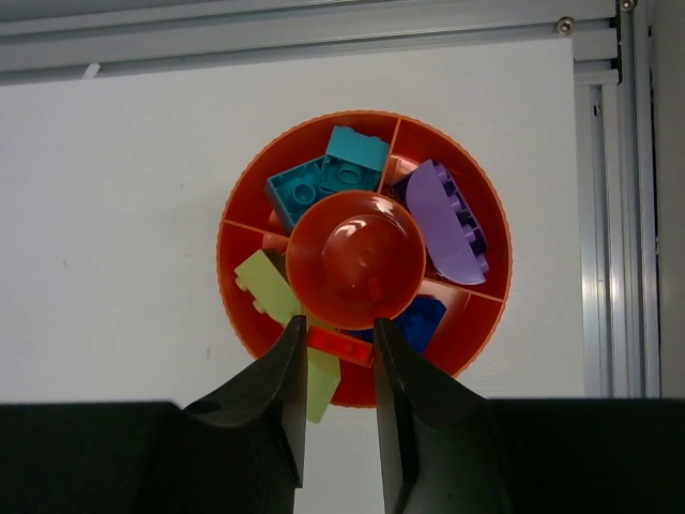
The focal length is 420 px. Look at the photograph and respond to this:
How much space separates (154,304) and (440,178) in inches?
9.32

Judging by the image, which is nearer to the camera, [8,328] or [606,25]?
[606,25]

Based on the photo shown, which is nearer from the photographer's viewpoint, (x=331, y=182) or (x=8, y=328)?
(x=331, y=182)

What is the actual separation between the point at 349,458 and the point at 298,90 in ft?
0.890

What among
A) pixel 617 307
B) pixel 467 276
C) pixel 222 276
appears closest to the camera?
pixel 467 276

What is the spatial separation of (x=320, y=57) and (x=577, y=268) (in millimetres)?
235

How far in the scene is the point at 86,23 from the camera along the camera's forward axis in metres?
0.332

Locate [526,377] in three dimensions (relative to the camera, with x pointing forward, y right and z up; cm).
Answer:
(29.4, 12.3, -8.1)

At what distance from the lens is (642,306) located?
0.319 m

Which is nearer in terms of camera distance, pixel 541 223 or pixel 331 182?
pixel 331 182

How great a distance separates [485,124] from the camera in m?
0.294

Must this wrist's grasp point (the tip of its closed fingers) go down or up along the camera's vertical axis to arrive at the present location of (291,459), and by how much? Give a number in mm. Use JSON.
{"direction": "down", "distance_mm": 17}

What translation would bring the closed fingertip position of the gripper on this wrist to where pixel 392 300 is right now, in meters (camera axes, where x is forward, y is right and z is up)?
(0.049, 0.022, 0.004)

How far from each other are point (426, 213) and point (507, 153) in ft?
0.430

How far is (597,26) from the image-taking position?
0.305m

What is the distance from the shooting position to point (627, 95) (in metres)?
0.306

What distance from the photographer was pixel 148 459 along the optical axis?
0.103 ft

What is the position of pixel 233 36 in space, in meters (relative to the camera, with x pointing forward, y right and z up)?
(0.322, -0.090, 0.174)

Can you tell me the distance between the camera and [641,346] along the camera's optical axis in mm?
318

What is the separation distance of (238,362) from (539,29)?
333mm

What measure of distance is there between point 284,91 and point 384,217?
6.35 inches

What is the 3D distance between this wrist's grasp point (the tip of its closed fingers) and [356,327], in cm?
3.7

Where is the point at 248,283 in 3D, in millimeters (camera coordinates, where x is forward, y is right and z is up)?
(227, -55, -11)

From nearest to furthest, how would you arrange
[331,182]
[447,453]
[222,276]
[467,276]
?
[447,453] → [467,276] → [222,276] → [331,182]

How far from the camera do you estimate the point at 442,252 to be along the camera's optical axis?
19.8 centimetres

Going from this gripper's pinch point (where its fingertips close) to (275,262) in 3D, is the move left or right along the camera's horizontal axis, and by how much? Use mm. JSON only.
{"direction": "left", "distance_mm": 38}

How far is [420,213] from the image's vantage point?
0.199 meters
